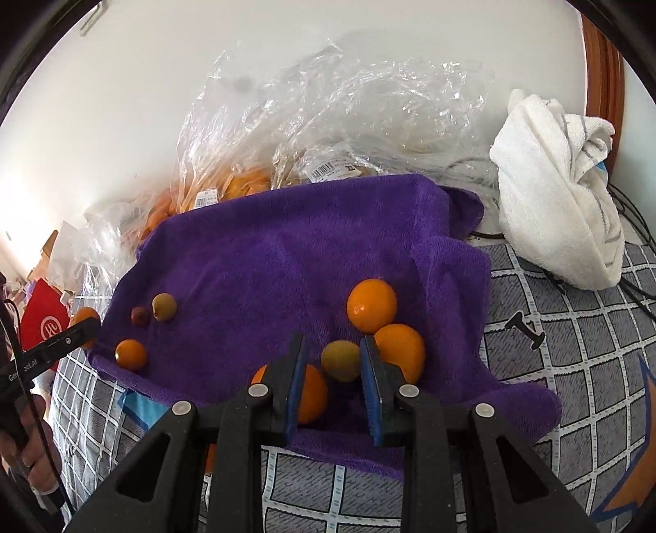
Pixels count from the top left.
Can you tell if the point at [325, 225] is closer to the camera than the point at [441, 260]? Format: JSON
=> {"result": false}
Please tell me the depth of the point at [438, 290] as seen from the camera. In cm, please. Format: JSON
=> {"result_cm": 13.0}
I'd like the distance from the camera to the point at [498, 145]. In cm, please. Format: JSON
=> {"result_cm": 18.4}
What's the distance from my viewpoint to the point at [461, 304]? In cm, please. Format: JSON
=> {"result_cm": 12.2}
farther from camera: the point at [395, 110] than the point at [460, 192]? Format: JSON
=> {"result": true}
